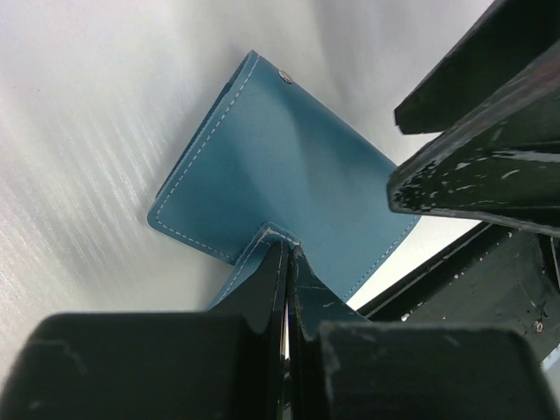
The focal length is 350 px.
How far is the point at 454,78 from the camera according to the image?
137mm

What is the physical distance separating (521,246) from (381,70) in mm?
166

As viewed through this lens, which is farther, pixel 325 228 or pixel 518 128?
pixel 325 228

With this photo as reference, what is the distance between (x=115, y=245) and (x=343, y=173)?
3.80 inches

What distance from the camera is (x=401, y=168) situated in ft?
0.37

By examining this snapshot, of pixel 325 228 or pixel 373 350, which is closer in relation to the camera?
pixel 373 350

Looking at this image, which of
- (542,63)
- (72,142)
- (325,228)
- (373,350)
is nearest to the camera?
(373,350)

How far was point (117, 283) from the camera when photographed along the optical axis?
0.454ft

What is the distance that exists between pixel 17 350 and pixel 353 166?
147mm

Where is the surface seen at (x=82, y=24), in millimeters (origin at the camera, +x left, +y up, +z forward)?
(70, 66, 122)

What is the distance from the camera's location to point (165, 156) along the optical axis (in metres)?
0.14

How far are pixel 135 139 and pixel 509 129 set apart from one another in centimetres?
12.4

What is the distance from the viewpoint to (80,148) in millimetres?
127

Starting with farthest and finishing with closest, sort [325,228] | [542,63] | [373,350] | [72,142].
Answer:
[325,228]
[72,142]
[542,63]
[373,350]

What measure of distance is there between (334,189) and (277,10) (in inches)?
3.23

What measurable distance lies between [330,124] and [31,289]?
129mm

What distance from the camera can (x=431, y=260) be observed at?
0.690ft

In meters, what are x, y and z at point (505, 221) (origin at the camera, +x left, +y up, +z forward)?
(-0.068, -0.004, 0.103)

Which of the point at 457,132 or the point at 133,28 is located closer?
the point at 457,132

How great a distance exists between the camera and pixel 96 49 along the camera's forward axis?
125 mm

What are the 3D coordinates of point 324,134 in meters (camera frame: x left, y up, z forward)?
(-0.018, 0.030, 0.139)

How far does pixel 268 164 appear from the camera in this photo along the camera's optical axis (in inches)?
5.38

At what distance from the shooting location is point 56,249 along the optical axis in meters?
0.13
